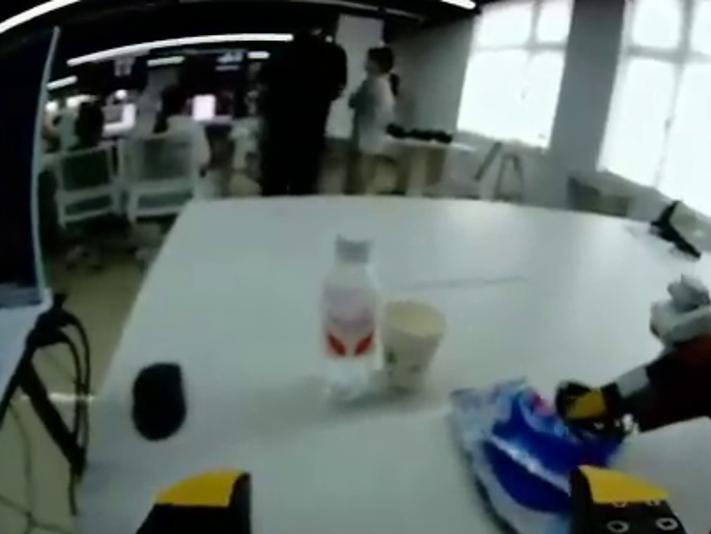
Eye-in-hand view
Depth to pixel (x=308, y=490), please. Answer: It's about 27.9 centimeters away.
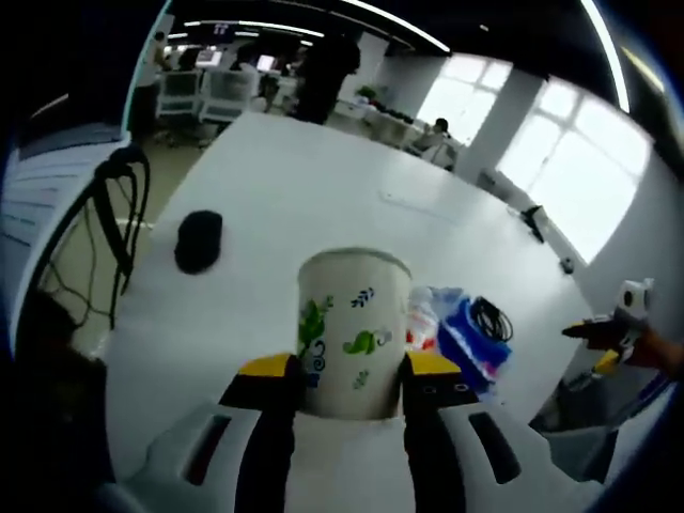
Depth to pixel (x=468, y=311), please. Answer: It's about 29.7 centimeters away.
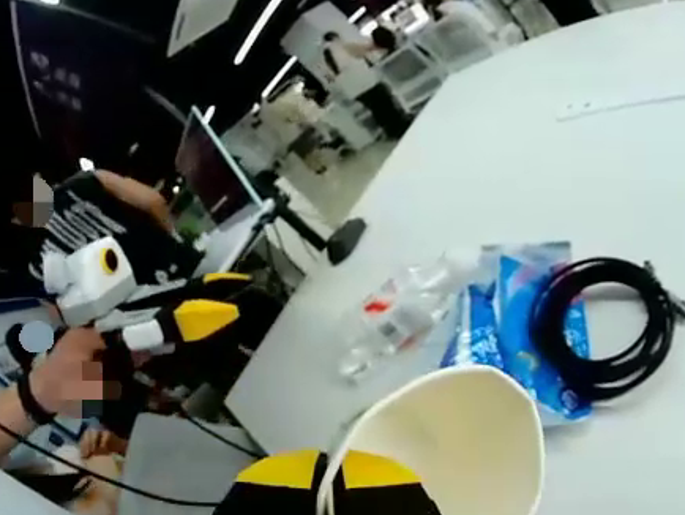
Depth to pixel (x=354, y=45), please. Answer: It's about 271.6 centimeters away.
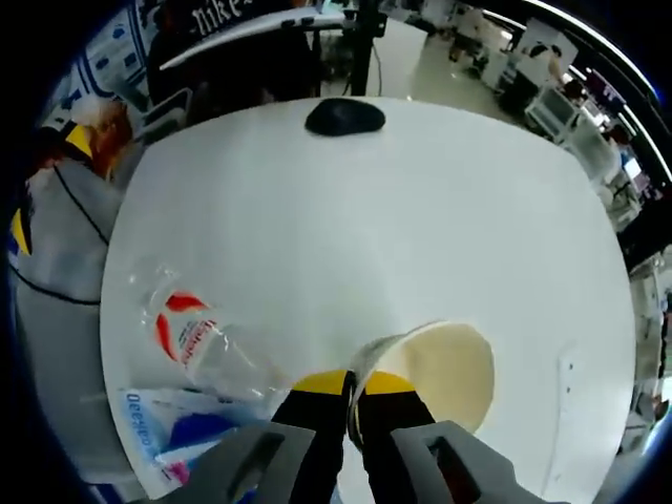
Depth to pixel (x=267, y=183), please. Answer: It's about 21.2 centimeters away.
